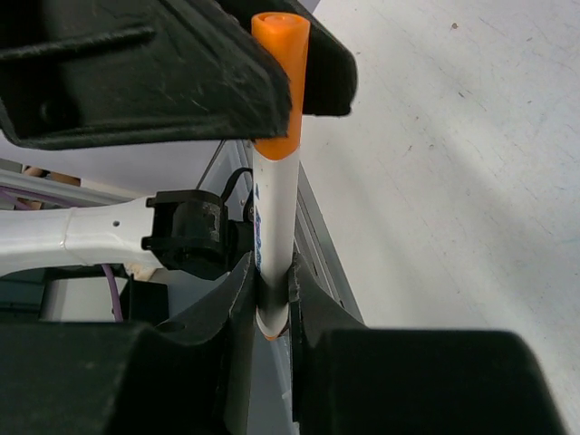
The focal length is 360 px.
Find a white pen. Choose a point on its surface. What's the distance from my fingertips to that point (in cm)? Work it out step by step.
Where the fingertips would meet: at (275, 262), depth ≈ 14.9 cm
White pen: at (273, 208), depth ≈ 9.9 cm
Ahead = object depth - fingertip depth = 9.9 - 14.9 = -5.0 cm
Right of the fingertips ≈ 0.2 cm
Down from the fingertips ≈ -2.0 cm
Straight-line distance = sqrt(ahead^2 + right^2 + down^2) = sqrt((-5.0)^2 + 0.2^2 + (-2.0)^2) = 5.4 cm
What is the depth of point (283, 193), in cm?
9.6
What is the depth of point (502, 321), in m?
0.219
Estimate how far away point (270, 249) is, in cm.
11.0
